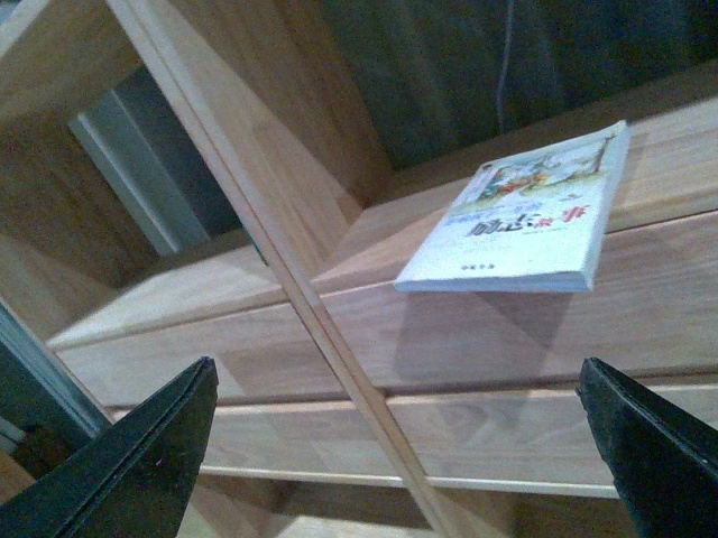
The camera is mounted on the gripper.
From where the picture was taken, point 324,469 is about 65.3 centimetres away.
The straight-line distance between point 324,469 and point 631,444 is 63.3 centimetres.
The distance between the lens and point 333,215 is 51.8 centimetres.
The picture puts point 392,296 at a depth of 42.4 centimetres.
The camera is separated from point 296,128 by 48.8 centimetres.
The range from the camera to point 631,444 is 8.3 centimetres.
